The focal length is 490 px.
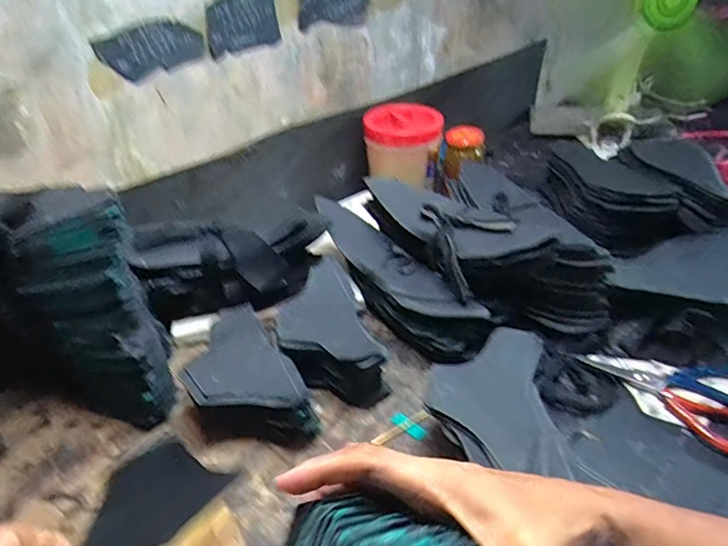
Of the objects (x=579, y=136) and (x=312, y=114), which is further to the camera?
(x=579, y=136)

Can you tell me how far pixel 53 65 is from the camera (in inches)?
19.19

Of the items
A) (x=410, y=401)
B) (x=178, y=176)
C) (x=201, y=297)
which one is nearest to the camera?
(x=410, y=401)

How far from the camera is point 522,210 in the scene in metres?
0.578

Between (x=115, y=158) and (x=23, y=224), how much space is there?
200 millimetres

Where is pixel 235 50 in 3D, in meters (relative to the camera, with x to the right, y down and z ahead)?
(-0.162, -0.280, 0.613)

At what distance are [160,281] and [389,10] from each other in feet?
1.793

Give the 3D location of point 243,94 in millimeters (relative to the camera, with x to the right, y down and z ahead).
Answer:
(-159, -237, 644)

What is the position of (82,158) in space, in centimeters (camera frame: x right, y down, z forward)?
(-31.2, -12.7, 54.1)

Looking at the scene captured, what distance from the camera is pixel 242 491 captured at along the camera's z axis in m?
0.411

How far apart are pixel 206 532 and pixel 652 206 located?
642 millimetres

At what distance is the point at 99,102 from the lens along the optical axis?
0.530 metres

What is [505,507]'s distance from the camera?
0.228m

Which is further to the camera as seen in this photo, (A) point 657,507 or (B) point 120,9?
(B) point 120,9

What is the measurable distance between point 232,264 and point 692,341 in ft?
1.597

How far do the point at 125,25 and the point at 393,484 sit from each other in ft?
1.765

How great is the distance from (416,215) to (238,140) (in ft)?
0.925

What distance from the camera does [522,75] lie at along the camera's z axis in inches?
42.27

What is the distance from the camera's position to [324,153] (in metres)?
0.785

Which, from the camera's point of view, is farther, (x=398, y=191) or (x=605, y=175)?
(x=605, y=175)

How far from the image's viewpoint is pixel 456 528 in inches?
8.70

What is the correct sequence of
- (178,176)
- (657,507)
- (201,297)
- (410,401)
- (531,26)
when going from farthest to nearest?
(531,26) > (178,176) > (201,297) > (410,401) > (657,507)

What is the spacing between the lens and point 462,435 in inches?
14.92
